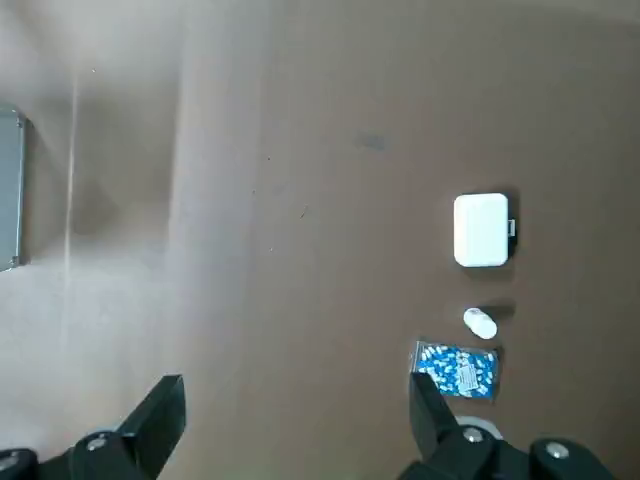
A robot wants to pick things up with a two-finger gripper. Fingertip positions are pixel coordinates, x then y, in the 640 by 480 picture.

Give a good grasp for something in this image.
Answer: [[467, 333], [490, 309]]

